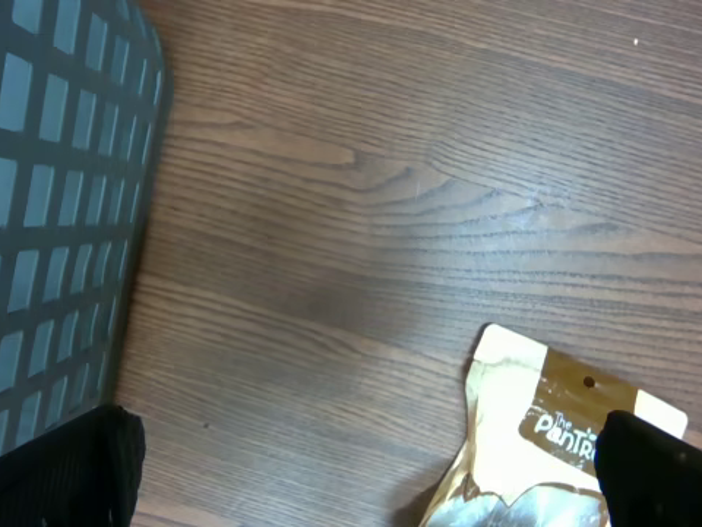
- the spot at (237,297) camera range (centimetres): 33.8
- the spot at (242,417) z-depth (centimetres): 34.6
- distance from the spot at (237,297) to the spot at (242,417) (centimetres): 8.8
- the spot at (145,354) camera depth (centimetres): 34.6
- depth reading for the spot at (395,436) (centimetres): 33.9
- the spot at (285,410) vs the spot at (661,483) nearer: spot at (661,483)
- depth of the spot at (484,334) (centimetres): 32.6
